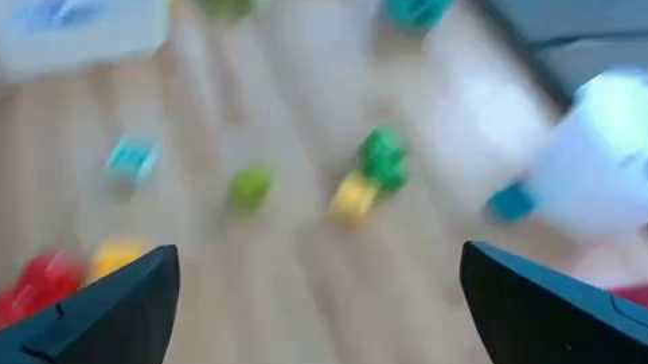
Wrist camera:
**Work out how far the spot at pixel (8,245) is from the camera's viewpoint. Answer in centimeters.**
around 33.4 centimeters

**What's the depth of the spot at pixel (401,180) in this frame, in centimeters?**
around 44.0 centimeters

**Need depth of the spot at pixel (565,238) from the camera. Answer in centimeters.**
around 47.3 centimeters

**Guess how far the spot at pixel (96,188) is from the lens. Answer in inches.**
around 15.0 inches

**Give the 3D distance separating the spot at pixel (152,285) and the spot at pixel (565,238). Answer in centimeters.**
around 48.3 centimeters

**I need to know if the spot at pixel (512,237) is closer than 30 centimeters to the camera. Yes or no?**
no

